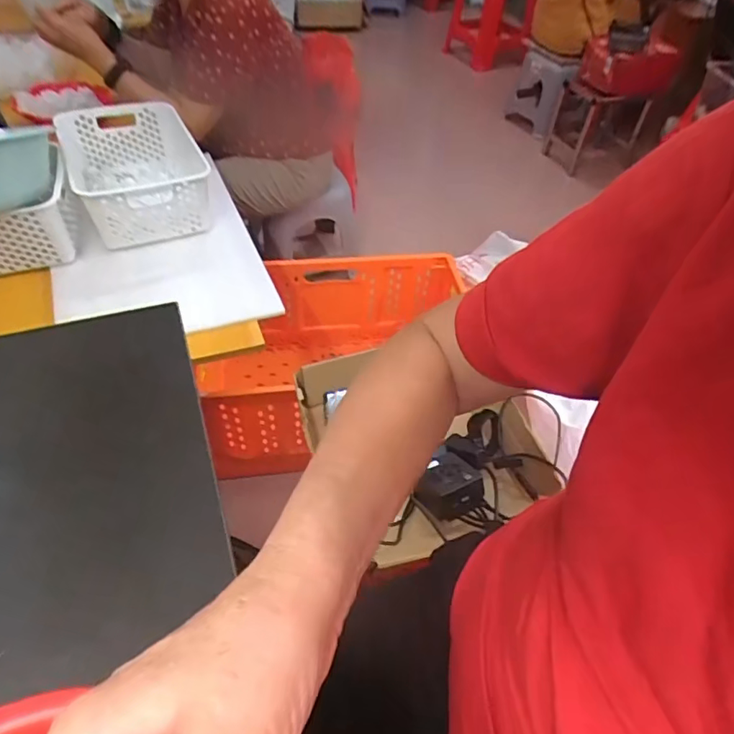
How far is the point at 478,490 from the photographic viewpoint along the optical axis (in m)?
0.716

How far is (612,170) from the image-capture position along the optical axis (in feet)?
7.340

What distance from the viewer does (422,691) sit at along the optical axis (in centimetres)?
42.1

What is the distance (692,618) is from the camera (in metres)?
0.221

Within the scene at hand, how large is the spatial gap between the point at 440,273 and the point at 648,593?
1.141 metres

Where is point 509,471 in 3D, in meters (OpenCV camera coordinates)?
(0.212, 0.156, 0.775)

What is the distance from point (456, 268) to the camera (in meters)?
1.330

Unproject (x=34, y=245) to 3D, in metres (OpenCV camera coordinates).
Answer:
(-0.507, -0.186, 0.791)

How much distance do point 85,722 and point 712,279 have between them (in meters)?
0.258

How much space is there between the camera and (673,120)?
2344 millimetres

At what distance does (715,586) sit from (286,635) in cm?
17.4

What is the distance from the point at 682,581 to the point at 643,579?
20 mm

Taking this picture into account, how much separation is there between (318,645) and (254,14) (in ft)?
3.728

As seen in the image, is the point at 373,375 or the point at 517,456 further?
the point at 517,456

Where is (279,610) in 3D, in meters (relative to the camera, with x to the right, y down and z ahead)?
(-0.029, 0.081, 0.172)

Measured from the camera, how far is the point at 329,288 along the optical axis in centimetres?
130.2

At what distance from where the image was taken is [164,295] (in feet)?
2.921

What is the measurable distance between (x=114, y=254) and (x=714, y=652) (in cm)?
89.7

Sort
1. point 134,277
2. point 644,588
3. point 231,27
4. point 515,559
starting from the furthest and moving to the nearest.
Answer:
1. point 231,27
2. point 134,277
3. point 515,559
4. point 644,588

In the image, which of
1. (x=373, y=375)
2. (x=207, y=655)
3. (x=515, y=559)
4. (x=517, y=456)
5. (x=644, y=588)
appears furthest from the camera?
(x=517, y=456)

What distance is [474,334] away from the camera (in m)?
0.301

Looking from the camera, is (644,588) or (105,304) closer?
(644,588)

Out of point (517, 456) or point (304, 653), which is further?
point (517, 456)
